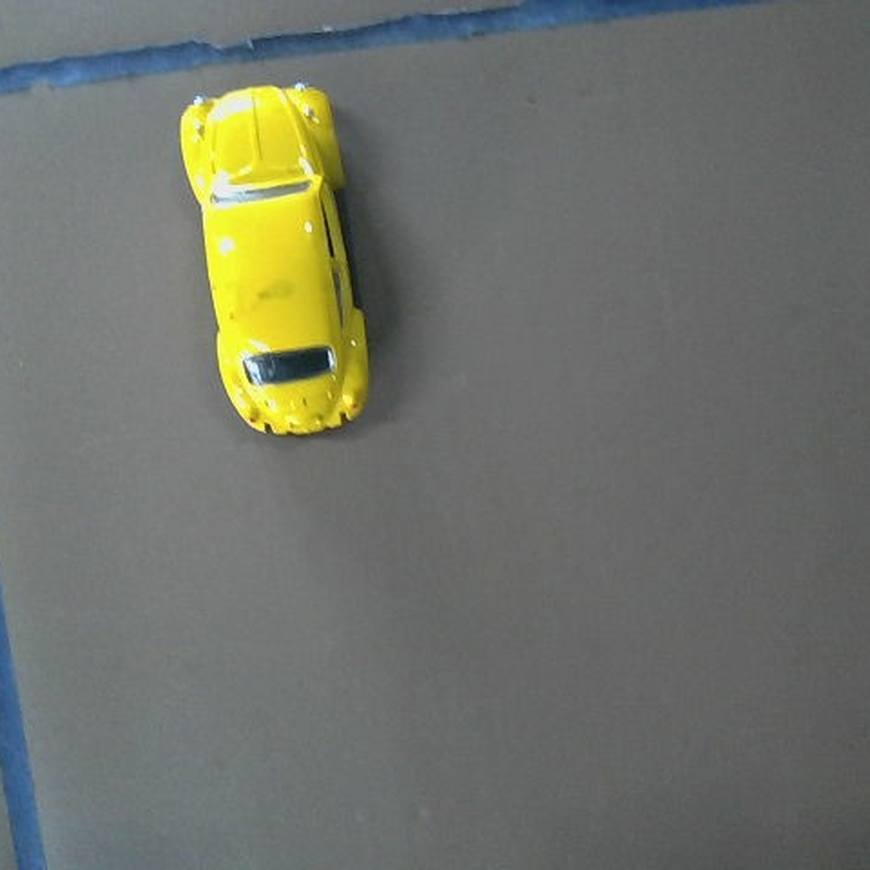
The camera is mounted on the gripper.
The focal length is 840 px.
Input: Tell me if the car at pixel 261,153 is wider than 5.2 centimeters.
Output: no
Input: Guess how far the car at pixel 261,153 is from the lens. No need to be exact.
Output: 25 centimeters
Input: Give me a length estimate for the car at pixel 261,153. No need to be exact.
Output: 11 centimeters
